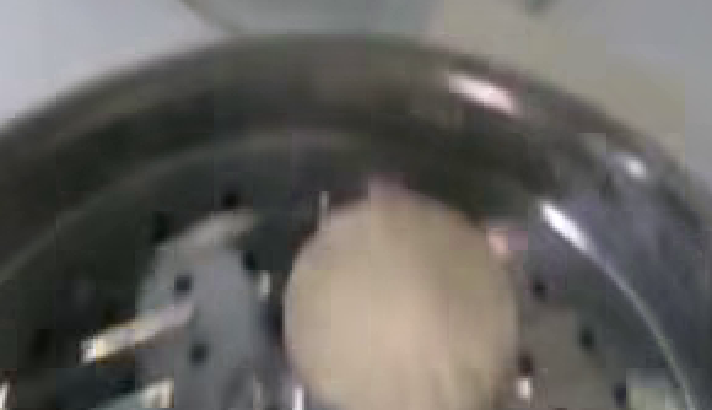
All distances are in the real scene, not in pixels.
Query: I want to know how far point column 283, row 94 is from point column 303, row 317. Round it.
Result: Roughly 7 centimeters.
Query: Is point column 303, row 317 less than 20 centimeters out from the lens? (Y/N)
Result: N
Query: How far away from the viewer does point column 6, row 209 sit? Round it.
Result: Its depth is about 23 centimeters.
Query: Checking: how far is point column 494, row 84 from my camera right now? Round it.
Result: Looks like 23 centimeters.
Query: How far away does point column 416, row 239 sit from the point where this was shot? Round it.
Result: About 25 centimeters from the camera.
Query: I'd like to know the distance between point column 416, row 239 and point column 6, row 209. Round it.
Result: ~12 centimeters
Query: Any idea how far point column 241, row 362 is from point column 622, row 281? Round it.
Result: Around 13 centimeters, point to point.
